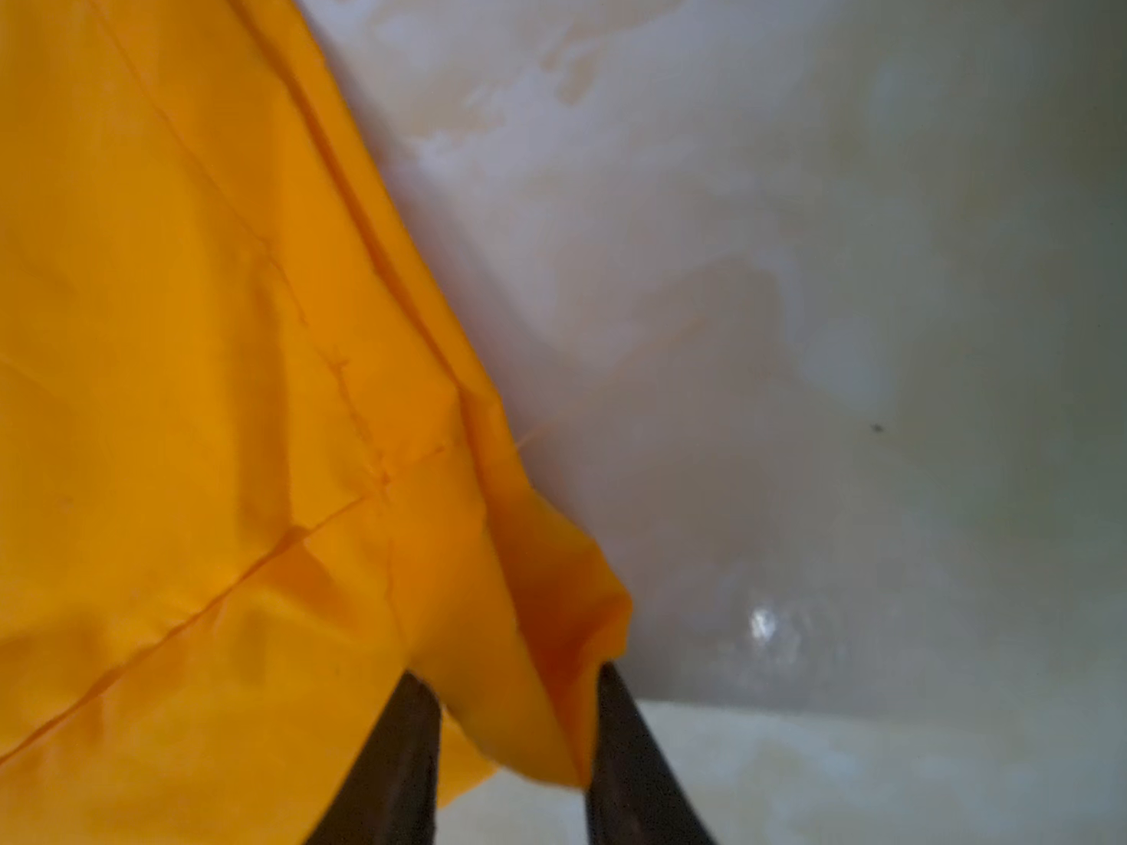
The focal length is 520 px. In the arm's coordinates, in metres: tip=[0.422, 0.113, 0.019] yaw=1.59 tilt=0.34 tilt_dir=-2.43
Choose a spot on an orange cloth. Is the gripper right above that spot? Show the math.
Orange cloth: at (153, 495)
Going straight down, the gripper lands at: (504, 659)
Error right in the image ≈ -0.064 m
Error up in the image ≈ 0.031 m
Image right, in the arm's axes = (cos(yaw), sin(yaw)) = (cos(1.59), sin(1.59)) = (-0.019, 1.000)
Image up, in the arm's axes = (-sin(yaw), cos(yaw)) = (-1.000, -0.019)
Move = error right * image right + error up * image up = -0.064 * (-0.019, 1.000) + 0.031 * (-1.000, -0.019) = (-0.030, -0.065) m
Target = tip + move = (0.422, 0.113) + (-0.030, -0.065) = (0.392, 0.048) m
Length of the move = sqrt((-0.030)^2 + (-0.065)^2) = 0.072 m
Lined up (within 0.02 m)? 0.072 >= 0.02, so no
